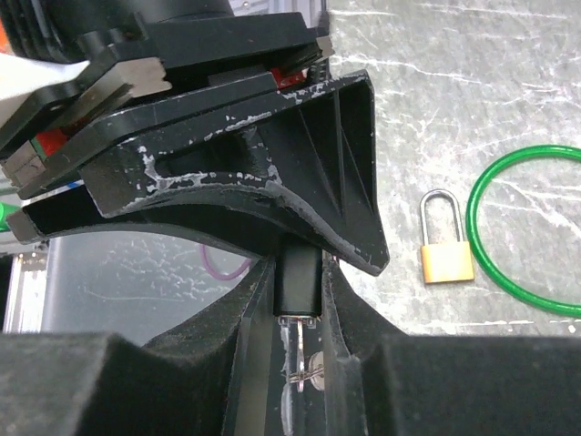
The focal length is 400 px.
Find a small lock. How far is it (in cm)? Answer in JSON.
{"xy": [447, 257], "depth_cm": 46.2}
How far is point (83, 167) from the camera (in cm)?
8.4
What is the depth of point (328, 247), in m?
0.140
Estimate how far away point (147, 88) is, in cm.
8.2
